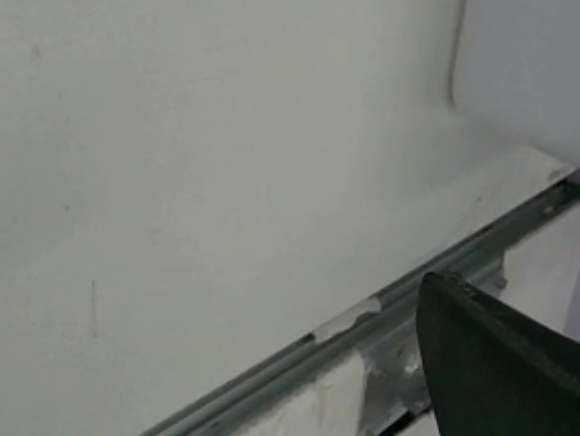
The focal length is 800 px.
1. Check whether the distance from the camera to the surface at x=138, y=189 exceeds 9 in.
yes
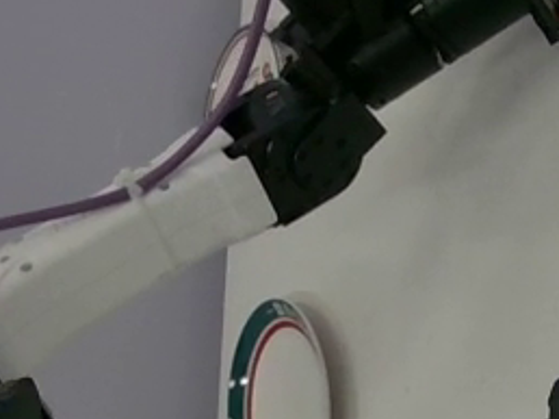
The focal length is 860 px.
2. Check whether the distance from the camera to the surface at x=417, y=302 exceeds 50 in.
no
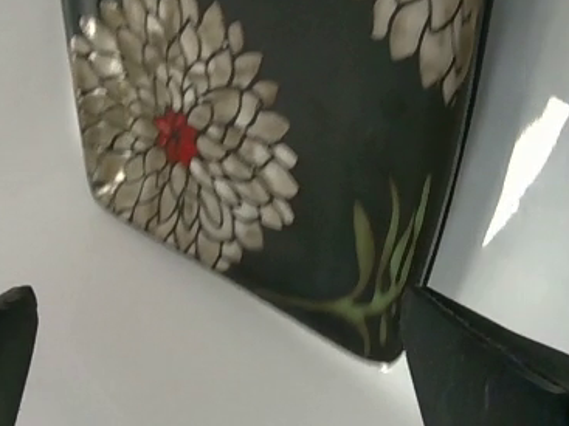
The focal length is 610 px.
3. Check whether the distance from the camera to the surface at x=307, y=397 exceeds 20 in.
no
